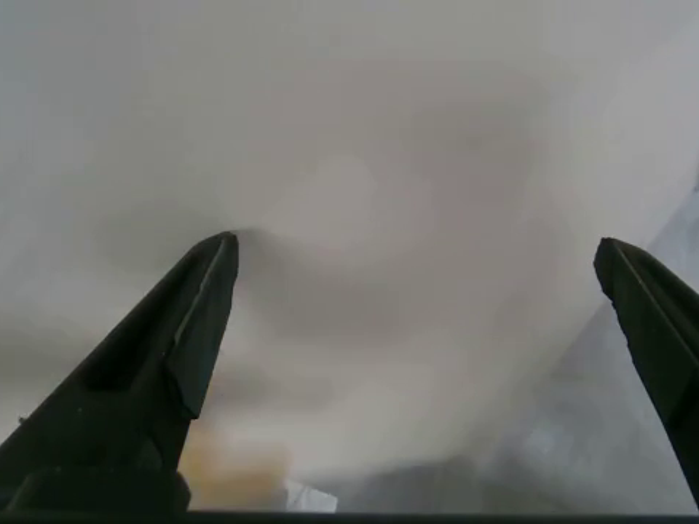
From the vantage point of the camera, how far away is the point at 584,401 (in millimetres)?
617

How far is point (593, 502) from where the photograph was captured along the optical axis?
0.574 metres

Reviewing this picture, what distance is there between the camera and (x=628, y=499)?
556mm

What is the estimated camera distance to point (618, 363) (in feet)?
2.009

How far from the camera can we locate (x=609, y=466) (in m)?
0.578

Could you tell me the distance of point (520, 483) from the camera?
2.043ft

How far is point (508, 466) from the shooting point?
63.7 centimetres
